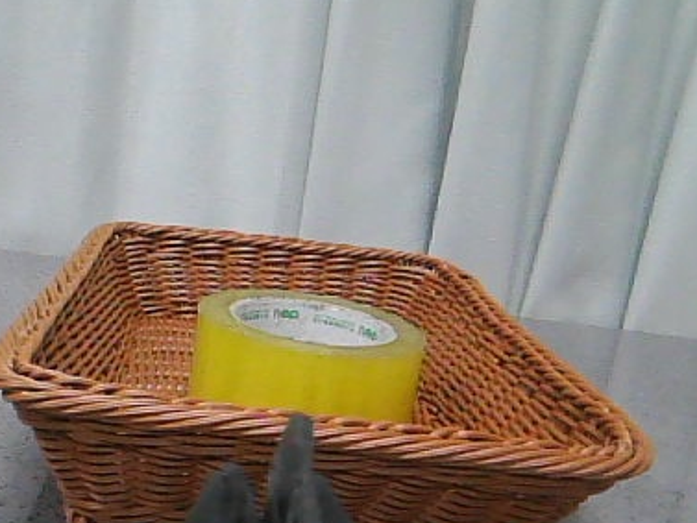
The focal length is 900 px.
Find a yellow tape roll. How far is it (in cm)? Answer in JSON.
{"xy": [287, 350], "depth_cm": 38.6}
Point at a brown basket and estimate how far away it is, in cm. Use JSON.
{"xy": [498, 446], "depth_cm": 30.6}
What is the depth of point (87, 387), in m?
0.301
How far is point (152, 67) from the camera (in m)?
0.748
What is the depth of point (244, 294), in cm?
46.7
